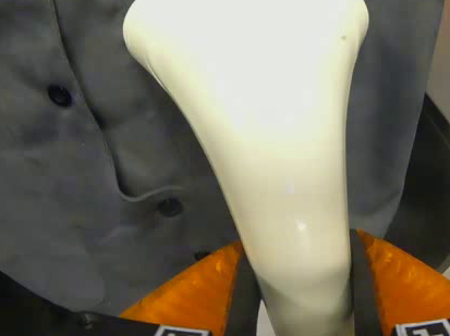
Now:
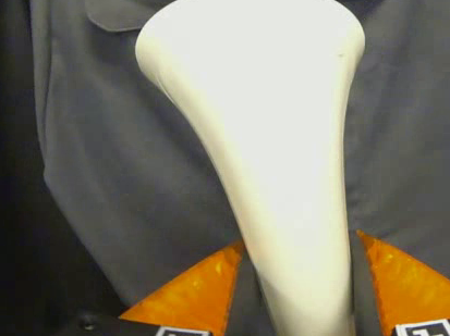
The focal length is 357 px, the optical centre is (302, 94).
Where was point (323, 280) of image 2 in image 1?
moved
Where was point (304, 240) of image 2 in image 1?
moved
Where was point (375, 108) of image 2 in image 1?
out of view
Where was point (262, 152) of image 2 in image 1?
moved
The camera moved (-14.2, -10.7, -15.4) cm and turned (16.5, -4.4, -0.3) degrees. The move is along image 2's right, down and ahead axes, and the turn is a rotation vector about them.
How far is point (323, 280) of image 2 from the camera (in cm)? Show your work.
Match in image 1: it moved, so can't triangulate
Depth by eye ≈ 11.0 cm
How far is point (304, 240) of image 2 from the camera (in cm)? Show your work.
Match in image 1: it moved, so can't triangulate
Depth by eye ≈ 11.2 cm
